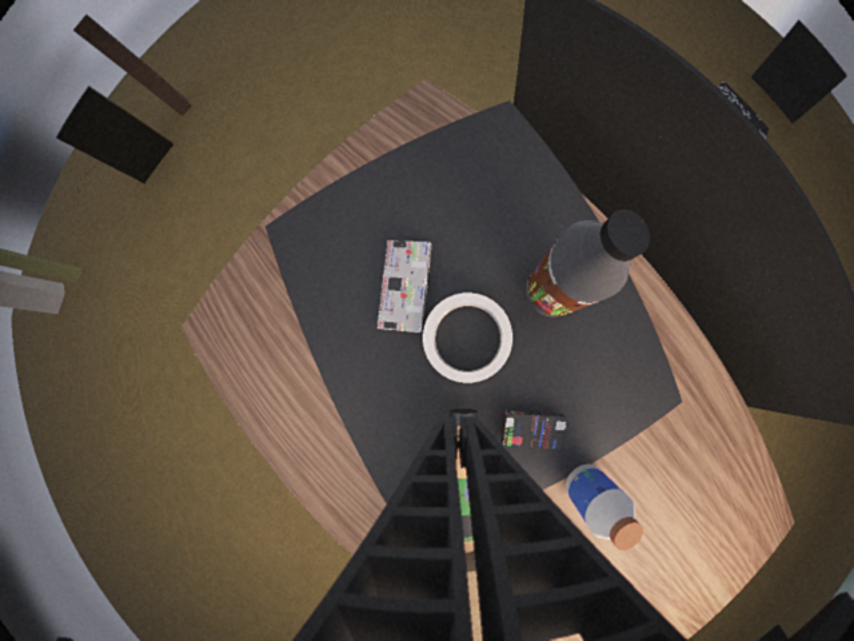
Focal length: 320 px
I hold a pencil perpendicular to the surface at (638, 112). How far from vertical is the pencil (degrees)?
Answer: 90
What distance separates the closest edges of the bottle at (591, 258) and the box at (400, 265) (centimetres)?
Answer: 11.6
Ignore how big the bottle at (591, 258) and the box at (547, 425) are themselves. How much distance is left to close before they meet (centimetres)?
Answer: 11.2
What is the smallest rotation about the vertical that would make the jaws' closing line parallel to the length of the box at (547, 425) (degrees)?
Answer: 6
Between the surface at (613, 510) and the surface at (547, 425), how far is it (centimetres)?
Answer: 12.4
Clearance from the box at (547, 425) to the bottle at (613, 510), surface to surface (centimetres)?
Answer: 4.3
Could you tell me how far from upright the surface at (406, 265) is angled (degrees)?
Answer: 90
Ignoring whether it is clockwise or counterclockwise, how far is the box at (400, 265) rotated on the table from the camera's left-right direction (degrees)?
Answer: 84
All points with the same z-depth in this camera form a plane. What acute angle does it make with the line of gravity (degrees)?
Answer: 81
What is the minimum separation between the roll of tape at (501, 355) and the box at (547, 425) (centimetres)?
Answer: 4.6
